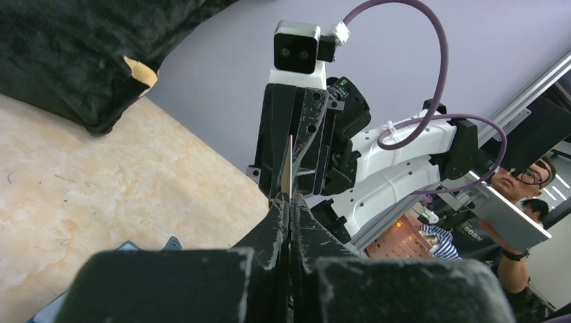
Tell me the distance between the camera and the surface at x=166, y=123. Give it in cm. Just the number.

68.2

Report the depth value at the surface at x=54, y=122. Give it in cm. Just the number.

44.1

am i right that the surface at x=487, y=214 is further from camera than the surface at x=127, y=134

Yes.

